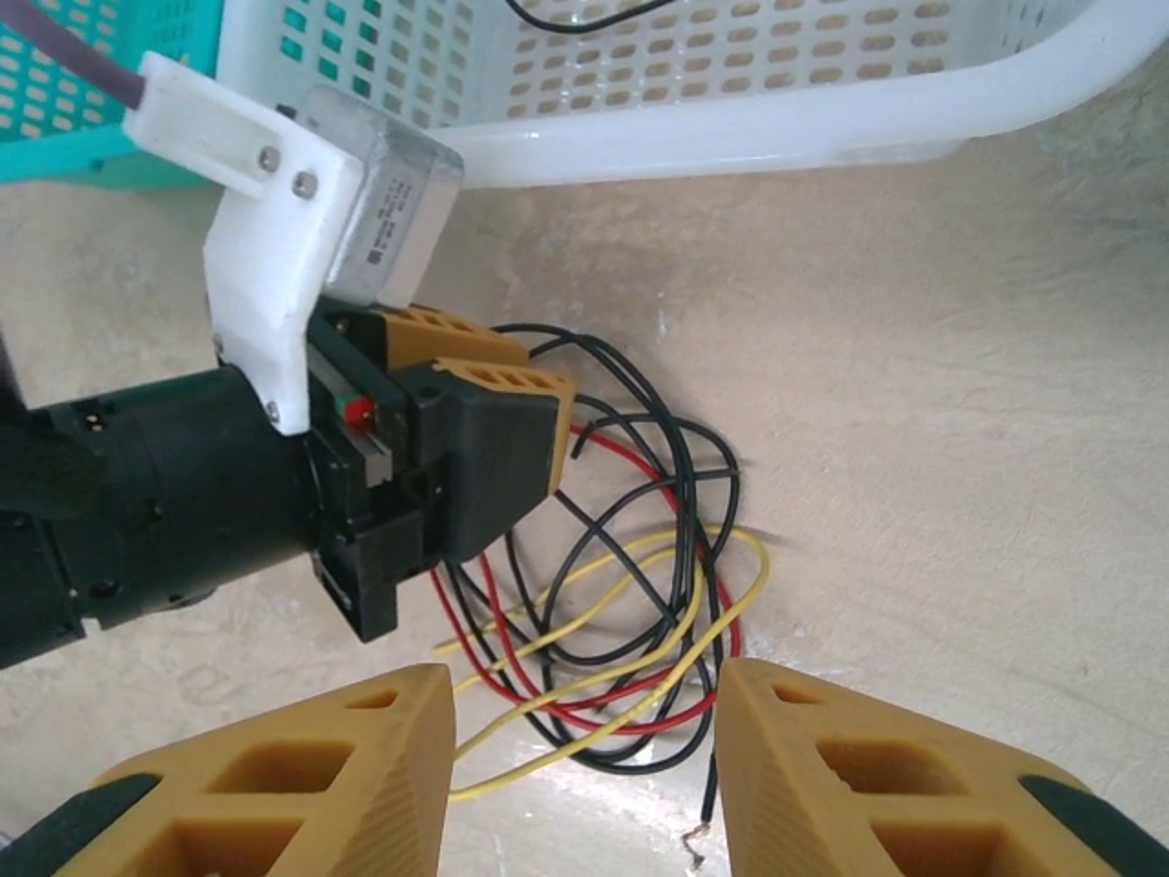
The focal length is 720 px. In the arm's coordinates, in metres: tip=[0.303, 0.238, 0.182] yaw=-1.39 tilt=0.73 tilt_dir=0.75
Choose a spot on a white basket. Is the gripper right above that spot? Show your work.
White basket: at (817, 59)
Where the gripper would land: (804, 594)
Gap right in the image ~ 0.013 m
Gap up in the image ~ 0.185 m
Image right, in the arm's axes = (cos(yaw), sin(yaw)) = (cos(-1.39), sin(-1.39)) = (0.180, -0.984)
Image up, in the arm's axes = (-sin(yaw), cos(yaw)) = (0.984, 0.180)
Move = gap right * image right + gap up * image up = 0.013 * (0.180, -0.984) + 0.185 * (0.984, 0.180) = (0.184, 0.021) m
Target = tip + move = (0.303, 0.238) + (0.184, 0.021) = (0.487, 0.259) m
Distance to move = sqrt(0.184**2 + 0.021**2) = 0.185 m
Lined up (within 0.02 m)? 0.185 >= 0.02, so no
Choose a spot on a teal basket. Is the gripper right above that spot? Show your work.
Teal basket: at (79, 150)
Where the gripper would land: (804, 594)
Gap right in the image ~ -0.244 m
Gap up in the image ~ 0.165 m
Image right, in the arm's axes = (cos(yaw), sin(yaw)) = (cos(-1.39), sin(-1.39)) = (0.180, -0.984)
Image up, in the arm's axes = (-sin(yaw), cos(yaw)) = (0.984, 0.180)
Move = gap right * image right + gap up * image up = -0.244 * (0.180, -0.984) + 0.165 * (0.984, 0.180) = (0.118, 0.270) m
Target = tip + move = (0.303, 0.238) + (0.118, 0.270) = (0.421, 0.508) m
Distance to move = sqrt(0.118**2 + 0.270**2) = 0.295 m
Lined up (within 0.02 m)? 0.295 >= 0.02, so no
